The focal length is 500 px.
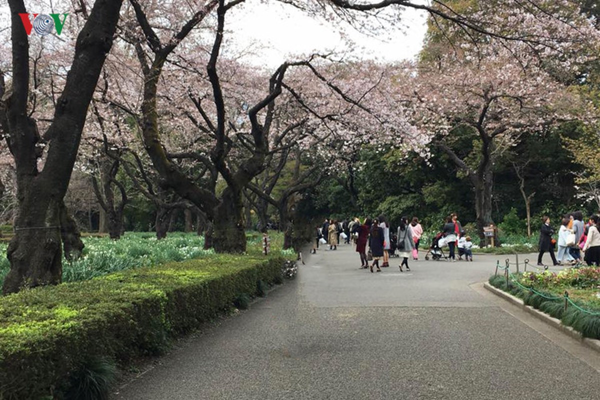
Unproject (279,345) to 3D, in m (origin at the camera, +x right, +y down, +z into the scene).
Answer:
(-0.26, 1.82, 6.29)

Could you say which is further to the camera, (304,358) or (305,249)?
(305,249)

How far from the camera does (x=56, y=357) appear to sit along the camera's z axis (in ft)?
12.3

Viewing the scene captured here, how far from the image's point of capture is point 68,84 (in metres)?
6.86

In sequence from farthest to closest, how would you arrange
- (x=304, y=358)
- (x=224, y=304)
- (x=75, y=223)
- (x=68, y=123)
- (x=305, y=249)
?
(x=305, y=249) > (x=75, y=223) > (x=224, y=304) > (x=68, y=123) > (x=304, y=358)

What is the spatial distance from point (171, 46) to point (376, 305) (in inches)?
271

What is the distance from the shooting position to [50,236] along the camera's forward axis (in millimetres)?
6836

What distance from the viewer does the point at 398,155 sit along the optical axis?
29.3m

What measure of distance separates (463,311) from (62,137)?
21.9ft

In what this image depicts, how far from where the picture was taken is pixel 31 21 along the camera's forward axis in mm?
7551

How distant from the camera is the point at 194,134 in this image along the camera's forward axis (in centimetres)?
2252

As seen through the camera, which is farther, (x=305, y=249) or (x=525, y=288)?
(x=305, y=249)

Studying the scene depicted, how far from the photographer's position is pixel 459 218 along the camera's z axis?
31609 millimetres

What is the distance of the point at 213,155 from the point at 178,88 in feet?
13.7

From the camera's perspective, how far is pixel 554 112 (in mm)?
22719

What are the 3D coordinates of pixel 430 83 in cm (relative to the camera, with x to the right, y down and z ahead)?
(595, -529, 2291)

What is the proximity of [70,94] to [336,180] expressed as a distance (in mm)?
34751

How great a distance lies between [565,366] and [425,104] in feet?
60.1

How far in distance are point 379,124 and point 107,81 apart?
821 centimetres

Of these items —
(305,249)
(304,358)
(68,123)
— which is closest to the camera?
(304,358)

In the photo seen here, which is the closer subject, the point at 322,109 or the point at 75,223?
the point at 75,223

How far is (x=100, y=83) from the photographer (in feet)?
50.4

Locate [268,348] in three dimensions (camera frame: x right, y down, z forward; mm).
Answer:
(-382, 1817, 6148)
